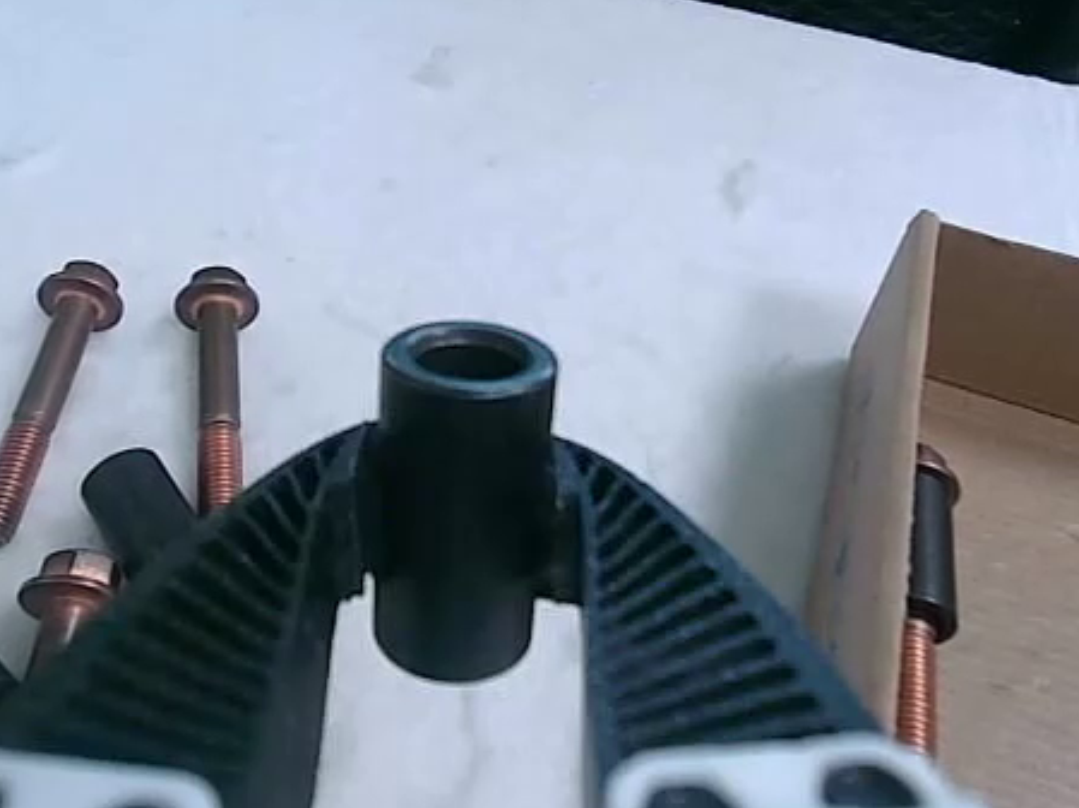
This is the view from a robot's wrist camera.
Okay, and how long is the upright black sleeve, in cm?
Answer: ~4.2 cm.
Width across the upright black sleeve, please. [cm]
Answer: ~2.2 cm.
What's the depth to the upright black sleeve, in cm?
Answer: ~11.8 cm.
